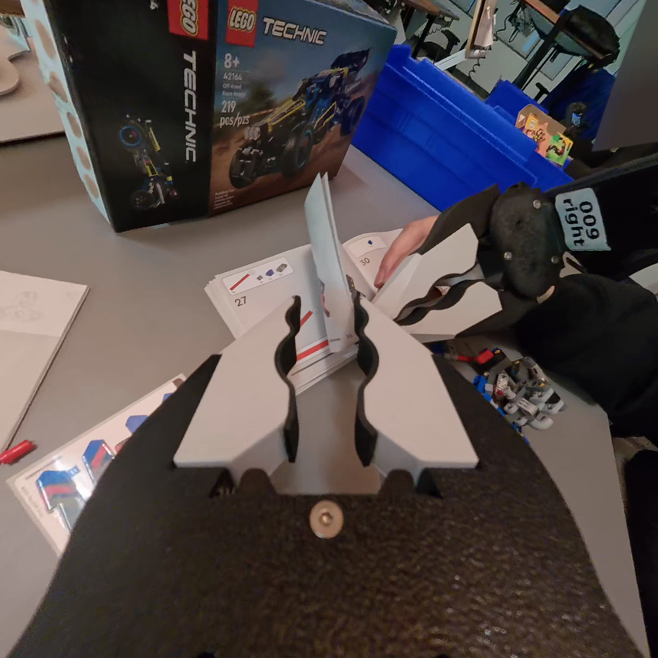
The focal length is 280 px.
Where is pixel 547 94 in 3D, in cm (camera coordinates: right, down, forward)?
(202.3, -216.5, 255.2)

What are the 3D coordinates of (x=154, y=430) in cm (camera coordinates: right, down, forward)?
(-4.4, 2.6, 7.0)

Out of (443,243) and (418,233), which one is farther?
(418,233)

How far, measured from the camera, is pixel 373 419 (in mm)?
73

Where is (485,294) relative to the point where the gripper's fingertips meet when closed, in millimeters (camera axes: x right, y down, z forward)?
(103, -8, 28)

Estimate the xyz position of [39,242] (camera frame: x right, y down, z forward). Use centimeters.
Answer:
(-18.3, -5.4, 17.4)

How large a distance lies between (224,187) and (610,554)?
1.412 ft

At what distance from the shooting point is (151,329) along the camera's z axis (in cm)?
17.5

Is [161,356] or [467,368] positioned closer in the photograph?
[161,356]

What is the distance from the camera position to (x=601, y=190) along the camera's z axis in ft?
0.49

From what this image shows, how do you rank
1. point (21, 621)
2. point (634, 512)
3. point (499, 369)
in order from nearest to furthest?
1. point (21, 621)
2. point (499, 369)
3. point (634, 512)

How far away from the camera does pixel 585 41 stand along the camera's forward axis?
5.820 feet

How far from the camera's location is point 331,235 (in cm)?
15.4

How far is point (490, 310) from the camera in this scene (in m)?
0.18

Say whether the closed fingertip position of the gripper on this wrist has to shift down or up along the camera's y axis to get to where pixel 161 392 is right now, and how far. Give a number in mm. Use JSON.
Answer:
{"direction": "down", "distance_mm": 51}

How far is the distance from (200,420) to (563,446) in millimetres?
336

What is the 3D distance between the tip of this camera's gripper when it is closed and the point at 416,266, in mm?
59

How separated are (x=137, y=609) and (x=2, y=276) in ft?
0.68

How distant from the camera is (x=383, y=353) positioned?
9.6 cm

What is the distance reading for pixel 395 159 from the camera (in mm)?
408

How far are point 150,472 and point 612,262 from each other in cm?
113.9

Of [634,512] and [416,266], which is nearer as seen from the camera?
[416,266]

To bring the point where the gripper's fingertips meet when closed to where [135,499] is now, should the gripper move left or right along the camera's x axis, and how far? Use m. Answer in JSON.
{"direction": "left", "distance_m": 0.039}

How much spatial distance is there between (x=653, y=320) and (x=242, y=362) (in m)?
0.40

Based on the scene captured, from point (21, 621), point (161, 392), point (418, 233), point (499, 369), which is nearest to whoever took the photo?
point (21, 621)

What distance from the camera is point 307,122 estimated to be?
240 millimetres

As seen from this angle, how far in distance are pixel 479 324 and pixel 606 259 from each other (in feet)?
3.06
